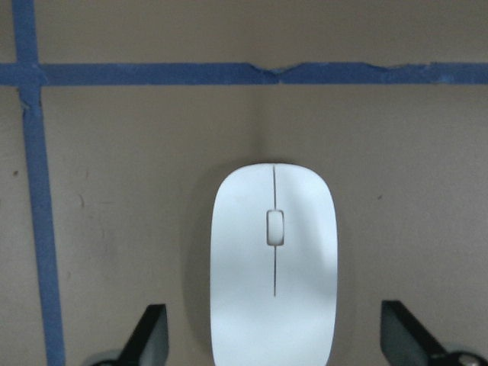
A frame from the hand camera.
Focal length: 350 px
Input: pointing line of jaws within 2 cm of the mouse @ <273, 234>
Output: No
